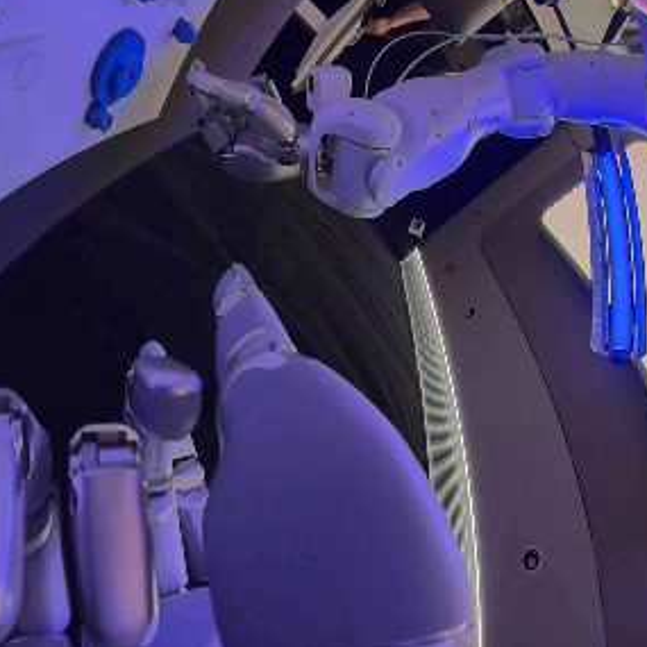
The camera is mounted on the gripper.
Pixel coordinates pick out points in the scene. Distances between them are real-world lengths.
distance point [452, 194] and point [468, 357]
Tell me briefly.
That's roughly 1.76 metres.
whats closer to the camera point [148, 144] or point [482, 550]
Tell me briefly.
Closer: point [148, 144]
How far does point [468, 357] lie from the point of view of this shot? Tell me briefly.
Maybe 2.06 metres.
